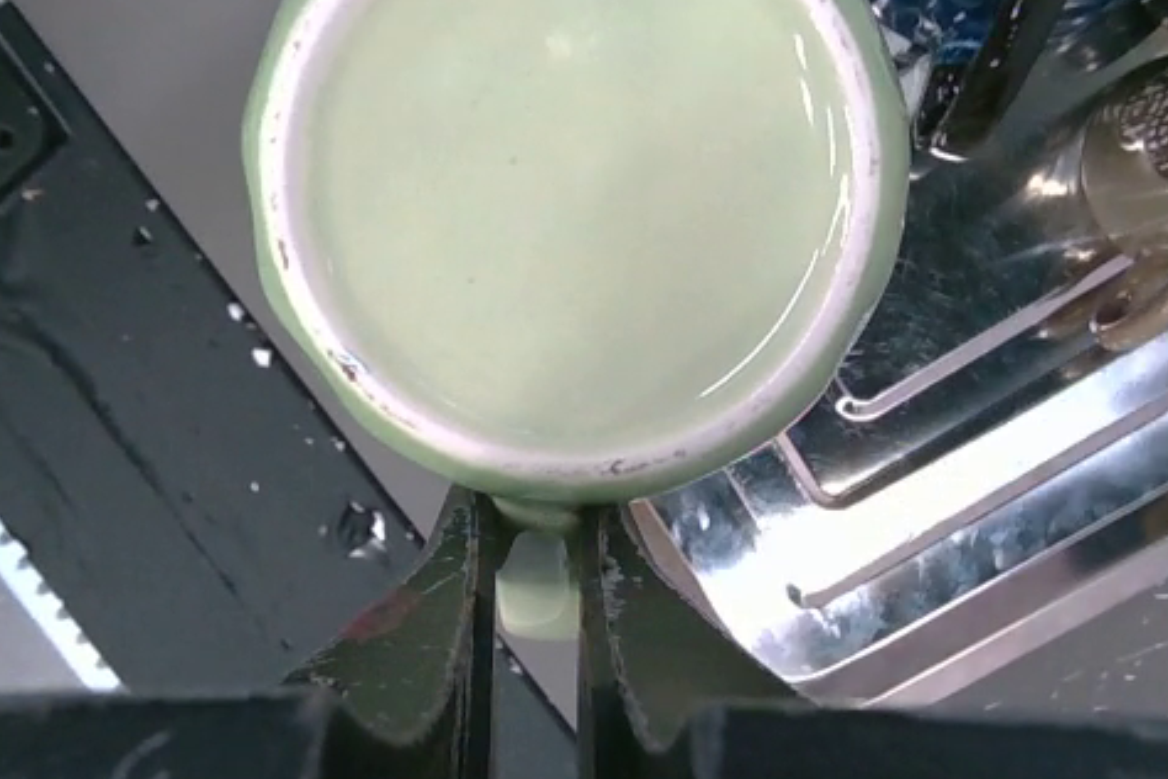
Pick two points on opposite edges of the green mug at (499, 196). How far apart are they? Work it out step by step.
Real span ≈ 7.5 cm
Edges: (267, 285), (883, 49)
Apparent span = √((883 - 267)² + (285 - 49)²) = 660 px
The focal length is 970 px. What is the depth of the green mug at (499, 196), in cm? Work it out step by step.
Depth = focal length × real span / apparent span = 970 × 7.5 / 660 = 11.0 cm
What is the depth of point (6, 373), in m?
0.326
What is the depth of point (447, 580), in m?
0.101
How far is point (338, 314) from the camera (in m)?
0.111
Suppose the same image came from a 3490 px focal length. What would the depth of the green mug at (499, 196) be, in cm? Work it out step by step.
Depth = focal length × real span / apparent span = 3490 × 7.5 / 660 = 39.7 cm
